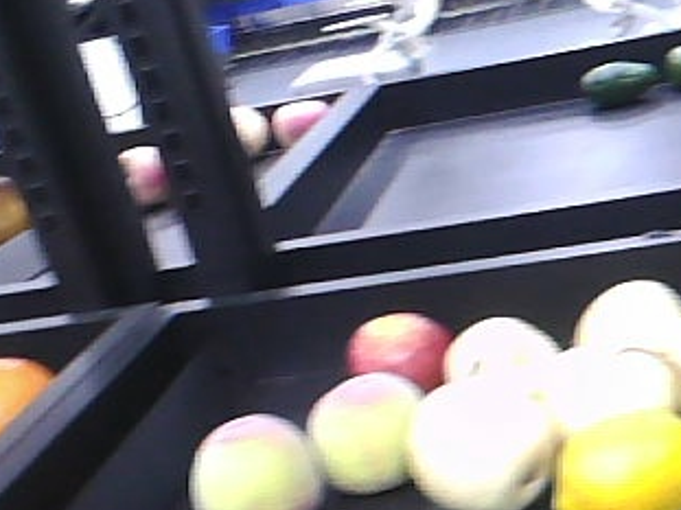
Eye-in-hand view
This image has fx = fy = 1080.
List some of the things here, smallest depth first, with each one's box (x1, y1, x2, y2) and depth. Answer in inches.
- green apple: [307, 372, 423, 495], 26.4 in
- red apple: [346, 311, 453, 392], 29.5 in
- green avocado: [580, 61, 661, 109], 57.2 in

